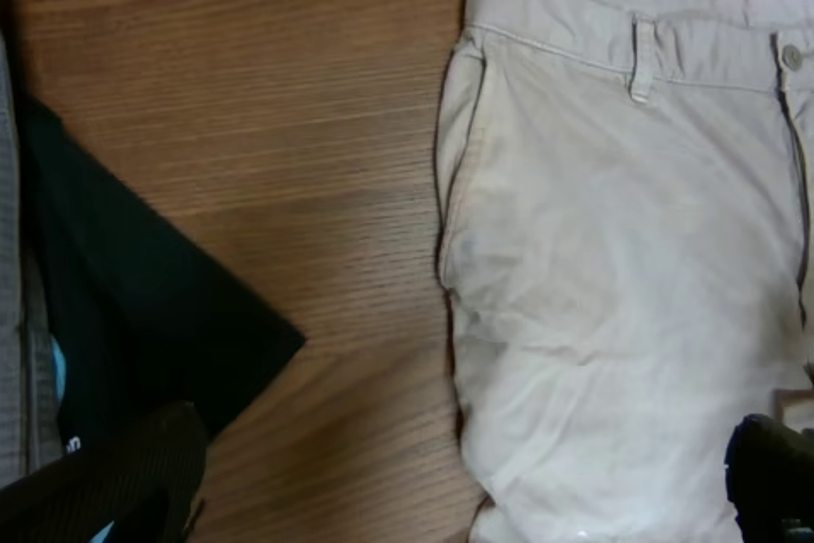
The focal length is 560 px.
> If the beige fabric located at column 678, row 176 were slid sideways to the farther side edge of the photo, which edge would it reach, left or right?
Left.
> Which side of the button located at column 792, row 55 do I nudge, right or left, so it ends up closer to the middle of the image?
Right.
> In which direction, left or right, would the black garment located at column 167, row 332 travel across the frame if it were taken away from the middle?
Left.
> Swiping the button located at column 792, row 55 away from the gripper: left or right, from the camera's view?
Right.
